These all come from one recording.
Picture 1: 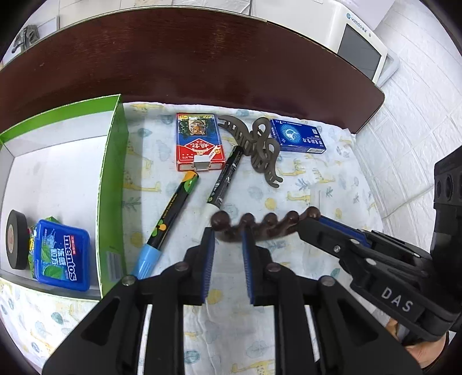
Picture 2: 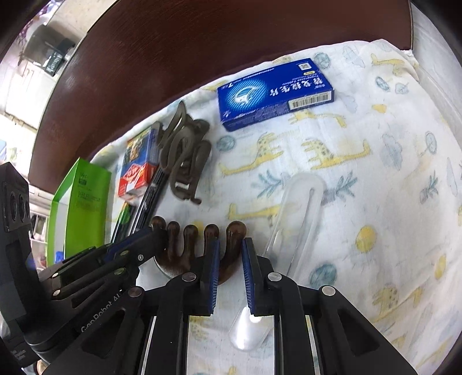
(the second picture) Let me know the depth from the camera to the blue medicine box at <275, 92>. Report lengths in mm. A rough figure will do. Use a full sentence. From where the picture was taken, the blue medicine box at <275, 92> is about 130 millimetres away.
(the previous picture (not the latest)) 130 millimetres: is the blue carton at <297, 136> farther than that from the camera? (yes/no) yes
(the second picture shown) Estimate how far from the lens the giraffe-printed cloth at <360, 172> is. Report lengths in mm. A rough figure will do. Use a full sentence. From the look of it, the giraffe-printed cloth at <360, 172> is 101 millimetres from the camera.
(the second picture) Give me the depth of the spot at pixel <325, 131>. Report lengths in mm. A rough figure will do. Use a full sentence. The range from the camera to the spot at pixel <325, 131> is 120 millimetres.
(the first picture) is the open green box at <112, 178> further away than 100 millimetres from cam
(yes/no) yes
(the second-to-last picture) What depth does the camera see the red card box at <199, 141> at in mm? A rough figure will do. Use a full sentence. The range from the camera to the red card box at <199, 141> is 210 millimetres.
